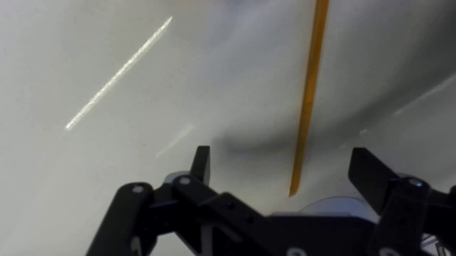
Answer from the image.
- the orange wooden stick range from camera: 16.6 centimeters.
